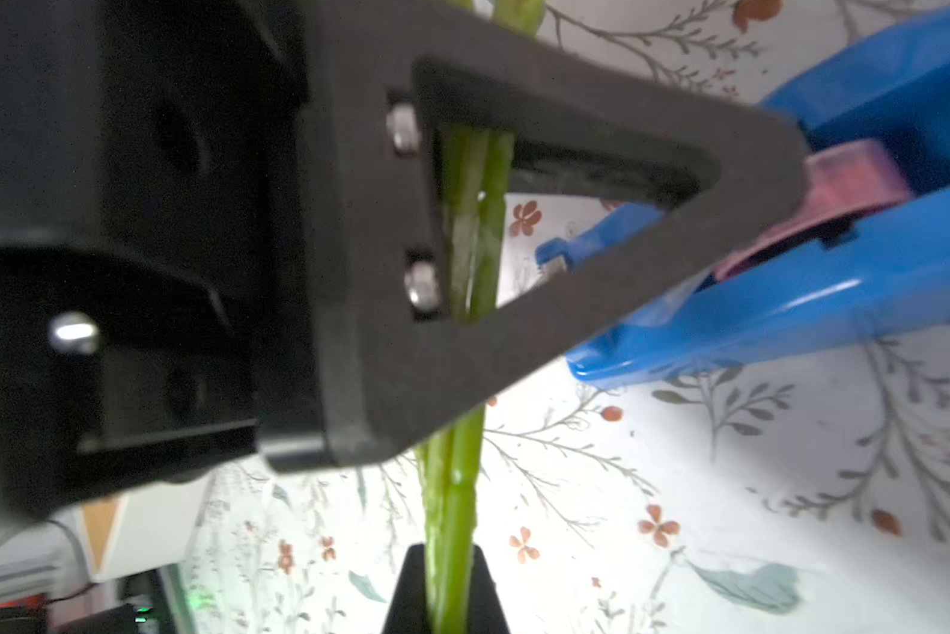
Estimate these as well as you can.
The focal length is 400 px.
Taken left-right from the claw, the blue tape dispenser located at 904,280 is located 0.09 m right.
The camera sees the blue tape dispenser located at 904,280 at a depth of 0.08 m.
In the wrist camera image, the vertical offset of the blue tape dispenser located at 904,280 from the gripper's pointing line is 0.06 m up.
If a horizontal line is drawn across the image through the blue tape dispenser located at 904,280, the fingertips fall below it.
